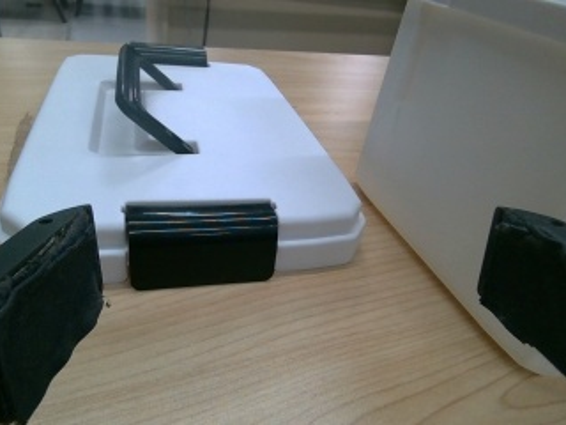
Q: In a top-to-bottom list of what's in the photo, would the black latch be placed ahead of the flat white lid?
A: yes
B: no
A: B
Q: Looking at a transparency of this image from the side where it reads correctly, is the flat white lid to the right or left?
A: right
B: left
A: B
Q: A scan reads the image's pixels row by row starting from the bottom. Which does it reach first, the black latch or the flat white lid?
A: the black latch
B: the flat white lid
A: A
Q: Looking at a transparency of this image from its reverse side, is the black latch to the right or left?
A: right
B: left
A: A
